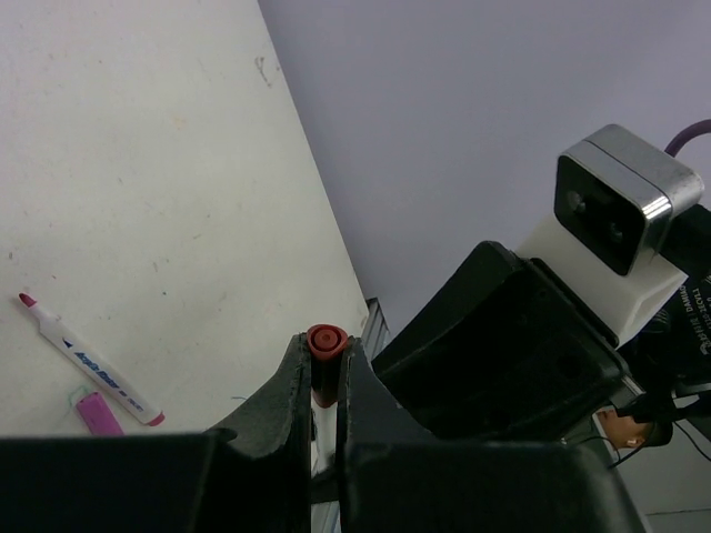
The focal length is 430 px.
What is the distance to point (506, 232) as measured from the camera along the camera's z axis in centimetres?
77.3

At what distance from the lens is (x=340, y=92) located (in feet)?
2.408

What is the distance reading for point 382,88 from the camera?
0.720 meters

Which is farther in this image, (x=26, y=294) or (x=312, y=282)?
(x=312, y=282)

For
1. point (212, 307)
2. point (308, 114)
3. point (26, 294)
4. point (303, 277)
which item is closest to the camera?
point (26, 294)

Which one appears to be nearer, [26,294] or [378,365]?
[378,365]

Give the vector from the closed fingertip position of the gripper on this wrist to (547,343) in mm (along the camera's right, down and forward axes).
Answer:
(81, 5, 22)

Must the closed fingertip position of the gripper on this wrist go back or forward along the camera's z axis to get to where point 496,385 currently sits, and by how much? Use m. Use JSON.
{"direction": "forward", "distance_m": 0.025}

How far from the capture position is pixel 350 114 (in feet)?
2.442

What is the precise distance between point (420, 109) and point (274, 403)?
710 mm

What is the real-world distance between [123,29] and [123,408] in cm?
29.7

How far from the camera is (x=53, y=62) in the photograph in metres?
0.275

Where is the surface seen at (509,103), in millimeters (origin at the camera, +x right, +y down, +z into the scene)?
(238, -269, 697)

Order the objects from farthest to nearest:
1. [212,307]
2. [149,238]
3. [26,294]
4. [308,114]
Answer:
[308,114], [212,307], [149,238], [26,294]

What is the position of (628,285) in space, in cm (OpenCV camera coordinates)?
(10.0, 0.6, 16.2)

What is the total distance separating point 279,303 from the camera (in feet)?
1.598

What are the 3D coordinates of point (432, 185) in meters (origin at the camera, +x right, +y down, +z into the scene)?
(0.124, -0.148, 0.765)

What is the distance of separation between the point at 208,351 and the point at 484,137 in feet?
1.885

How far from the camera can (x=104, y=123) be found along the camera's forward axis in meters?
0.304

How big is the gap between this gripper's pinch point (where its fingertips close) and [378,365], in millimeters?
45

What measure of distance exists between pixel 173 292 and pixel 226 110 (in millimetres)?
247

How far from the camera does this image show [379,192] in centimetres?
78.5

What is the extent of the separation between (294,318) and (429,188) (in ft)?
1.243

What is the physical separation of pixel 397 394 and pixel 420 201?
2.062 feet

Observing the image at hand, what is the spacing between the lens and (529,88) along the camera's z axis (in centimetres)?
68.3

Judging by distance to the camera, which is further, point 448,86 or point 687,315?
point 448,86

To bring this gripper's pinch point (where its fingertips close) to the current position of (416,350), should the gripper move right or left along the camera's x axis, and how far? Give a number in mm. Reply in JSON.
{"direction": "right", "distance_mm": 31}
